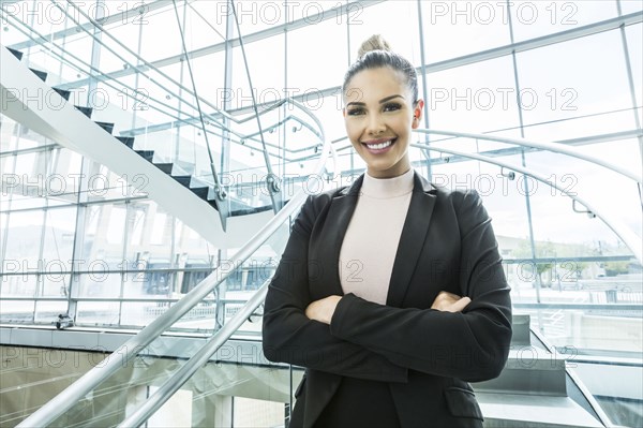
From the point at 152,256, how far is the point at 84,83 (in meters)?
5.03

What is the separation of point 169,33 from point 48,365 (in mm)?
6789

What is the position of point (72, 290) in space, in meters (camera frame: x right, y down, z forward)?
(-5.24, 1.60, 8.38)

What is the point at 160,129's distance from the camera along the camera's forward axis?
4191 mm

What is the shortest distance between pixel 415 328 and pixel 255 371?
2.31 meters

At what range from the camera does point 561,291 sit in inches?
118

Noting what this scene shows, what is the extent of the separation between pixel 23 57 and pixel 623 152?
19.9 feet

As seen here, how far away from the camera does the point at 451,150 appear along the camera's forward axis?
10.6ft

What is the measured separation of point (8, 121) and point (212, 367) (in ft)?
36.0

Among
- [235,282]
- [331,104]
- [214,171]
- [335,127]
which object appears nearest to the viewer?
[235,282]

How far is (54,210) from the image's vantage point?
9.16 metres

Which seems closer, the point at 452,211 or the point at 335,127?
the point at 452,211

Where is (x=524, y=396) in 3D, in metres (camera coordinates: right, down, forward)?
(0.92, 0.82, 1.79)

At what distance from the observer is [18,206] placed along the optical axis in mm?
9562

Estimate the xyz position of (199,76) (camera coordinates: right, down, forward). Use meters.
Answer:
(-2.47, -2.79, 8.09)

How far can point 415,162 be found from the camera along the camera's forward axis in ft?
11.7

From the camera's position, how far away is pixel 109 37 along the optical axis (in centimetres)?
397

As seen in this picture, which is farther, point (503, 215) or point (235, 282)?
point (503, 215)

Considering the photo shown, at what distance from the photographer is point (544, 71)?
5934mm

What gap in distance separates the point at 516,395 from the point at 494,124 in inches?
197

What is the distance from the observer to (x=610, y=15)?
5.59 m

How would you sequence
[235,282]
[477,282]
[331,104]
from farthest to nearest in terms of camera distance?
[331,104] → [235,282] → [477,282]
